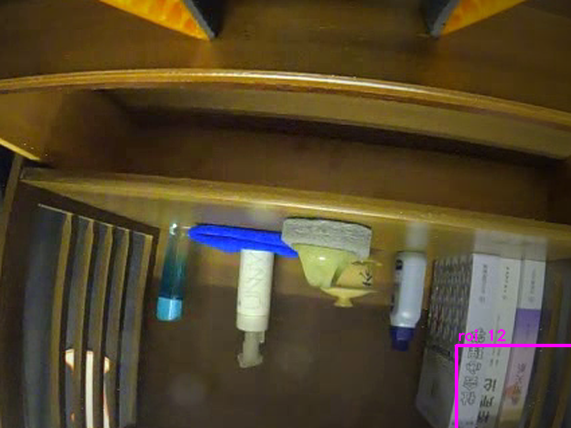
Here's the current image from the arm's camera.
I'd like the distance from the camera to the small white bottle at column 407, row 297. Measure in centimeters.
50.0
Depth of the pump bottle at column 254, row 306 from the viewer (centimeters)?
55.5
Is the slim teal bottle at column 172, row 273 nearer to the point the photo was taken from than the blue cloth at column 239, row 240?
No.
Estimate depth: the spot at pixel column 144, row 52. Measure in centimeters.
14.3
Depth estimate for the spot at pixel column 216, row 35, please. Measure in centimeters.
14.0
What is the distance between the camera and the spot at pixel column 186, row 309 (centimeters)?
65.0
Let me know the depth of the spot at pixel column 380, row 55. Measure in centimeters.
13.3
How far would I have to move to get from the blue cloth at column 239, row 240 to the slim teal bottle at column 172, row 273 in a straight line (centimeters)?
13.5
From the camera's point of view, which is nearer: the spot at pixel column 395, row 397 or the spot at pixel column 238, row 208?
spot at pixel column 238, row 208
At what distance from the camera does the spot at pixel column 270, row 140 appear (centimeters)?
45.8
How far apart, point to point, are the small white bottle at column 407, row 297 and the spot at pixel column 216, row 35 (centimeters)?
43.9
